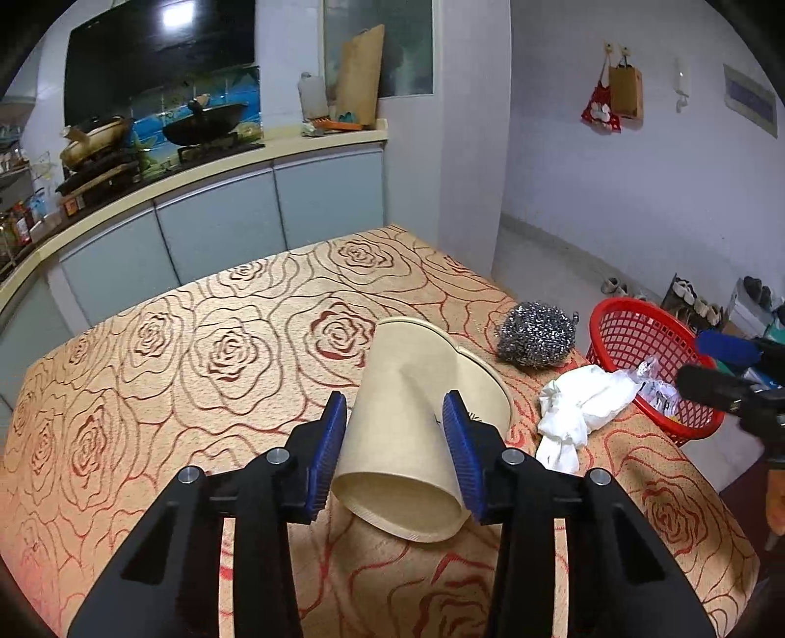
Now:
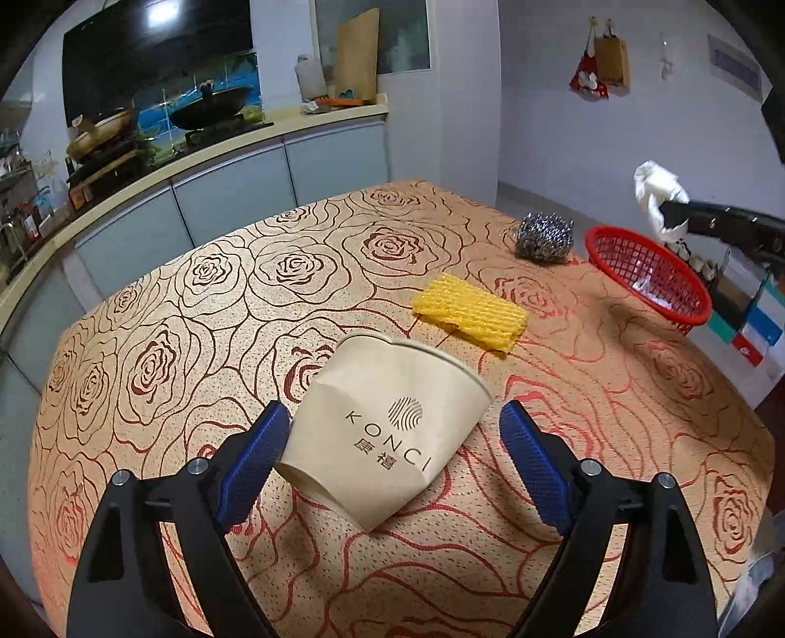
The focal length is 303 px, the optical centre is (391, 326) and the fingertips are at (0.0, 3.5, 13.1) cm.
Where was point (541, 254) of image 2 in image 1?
[529, 363]
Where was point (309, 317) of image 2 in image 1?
[228, 433]
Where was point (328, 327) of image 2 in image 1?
[245, 451]
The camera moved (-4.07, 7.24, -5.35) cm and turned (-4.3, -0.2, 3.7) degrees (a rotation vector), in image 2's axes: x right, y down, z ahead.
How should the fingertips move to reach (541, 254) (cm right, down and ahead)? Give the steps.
Same point in image 1: (529, 363)
Lens distortion: too large to triangulate
Depth ≈ 25.8 cm
Right of the camera ≈ 14.2 cm
Down from the camera ≈ -6.8 cm
Offset = (right, down, depth) − fingertips = (14.2, -6.8, 25.8) − (0.0, 3.5, 13.1) = (14.2, -10.3, 12.7) cm
Would the fingertips close on that exact spot? no
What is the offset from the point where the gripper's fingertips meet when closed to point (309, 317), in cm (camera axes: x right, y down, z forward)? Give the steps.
Same point in image 1: (228, 433)
Lens distortion: too large to triangulate
Depth ≈ 23.1 cm
Right of the camera = (x − centre x) × depth ÷ focal length = (309 − 391) × 23.1 ÷ 303 = -6.3 cm
Down from the camera = (y − centre y) × depth ÷ focal length = (317 − 326) × 23.1 ÷ 303 = -0.7 cm
Offset = (right, down, depth) − fingertips = (-6.3, -0.7, 23.1) − (0.0, 3.5, 13.1) = (-6.3, -4.2, 10.0) cm
Would the fingertips close on that exact spot? no
